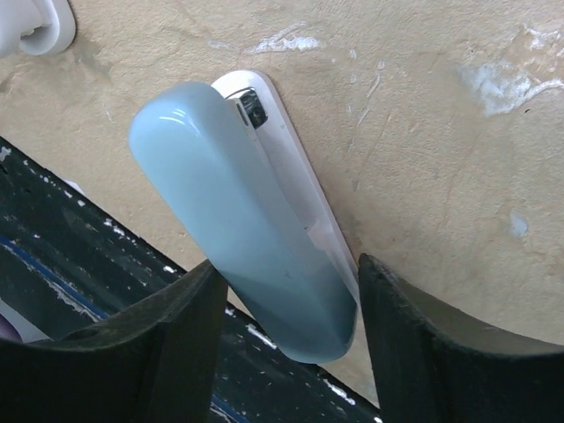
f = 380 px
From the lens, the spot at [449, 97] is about 12.1 cm away.
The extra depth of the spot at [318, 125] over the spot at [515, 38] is 3.2 cm.
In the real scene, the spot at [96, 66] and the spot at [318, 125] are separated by 10.3 cm, point to point.
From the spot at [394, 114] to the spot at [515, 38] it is 4.1 cm.
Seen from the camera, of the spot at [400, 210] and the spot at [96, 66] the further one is the spot at [96, 66].
